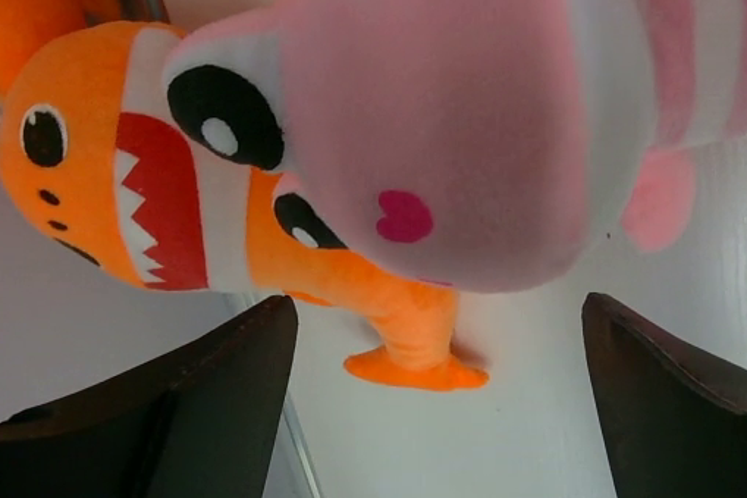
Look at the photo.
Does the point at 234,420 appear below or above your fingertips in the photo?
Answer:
In the photo, the point at 234,420 is below the fingertips.
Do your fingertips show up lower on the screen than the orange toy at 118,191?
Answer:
Yes.
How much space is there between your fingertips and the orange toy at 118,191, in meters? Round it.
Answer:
I'd put it at 0.13 m.
